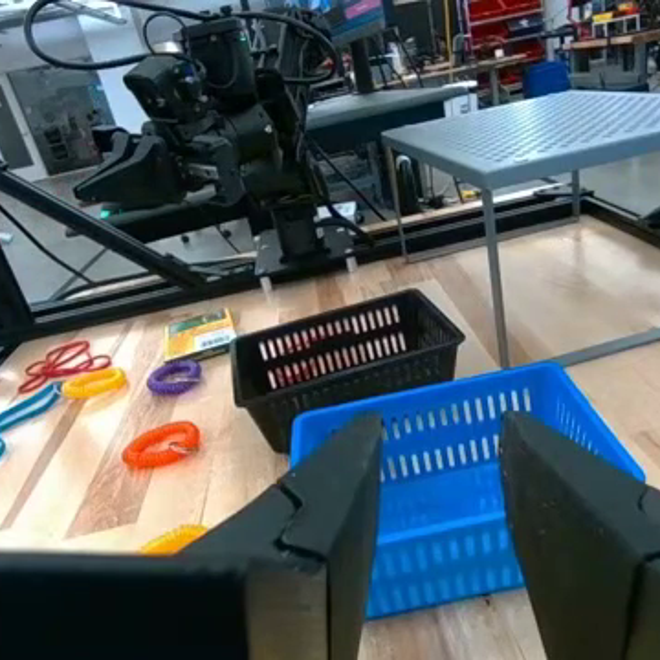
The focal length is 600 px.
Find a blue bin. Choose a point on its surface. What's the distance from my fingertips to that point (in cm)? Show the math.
Where the fingertips would meet: pixel (441, 434), depth ≈ 10.9 cm
Blue bin: pixel (475, 457), depth ≈ 35.1 cm
Forward = object depth - fingertip depth = 35.1 - 10.9 = 24.2 cm
Right of the fingertips ≈ 4.4 cm
Down from the fingertips ≈ 5.5 cm
Total distance = √(forward² + right² + down²) = √(24.2² + 4.4² + 5.5²) = 25.2 cm
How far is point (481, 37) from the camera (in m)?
4.159
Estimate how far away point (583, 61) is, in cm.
441.6
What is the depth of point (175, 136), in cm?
52.5
